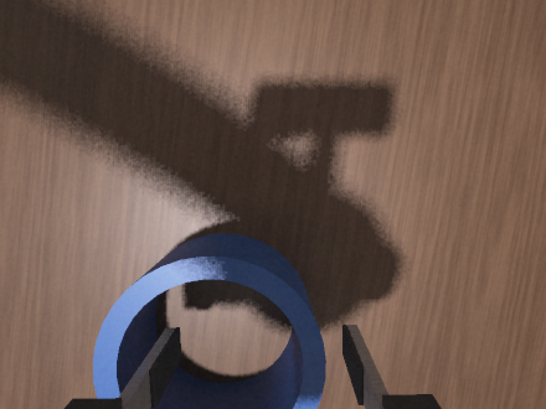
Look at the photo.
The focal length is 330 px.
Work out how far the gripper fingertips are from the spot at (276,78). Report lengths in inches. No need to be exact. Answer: 5
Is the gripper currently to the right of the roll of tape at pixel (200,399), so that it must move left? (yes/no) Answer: yes
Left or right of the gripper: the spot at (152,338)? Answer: left
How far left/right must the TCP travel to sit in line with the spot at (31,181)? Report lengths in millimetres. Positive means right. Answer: -122
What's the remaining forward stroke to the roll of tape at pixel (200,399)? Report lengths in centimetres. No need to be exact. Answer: 2
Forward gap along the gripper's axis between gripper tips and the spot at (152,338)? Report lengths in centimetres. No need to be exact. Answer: 3
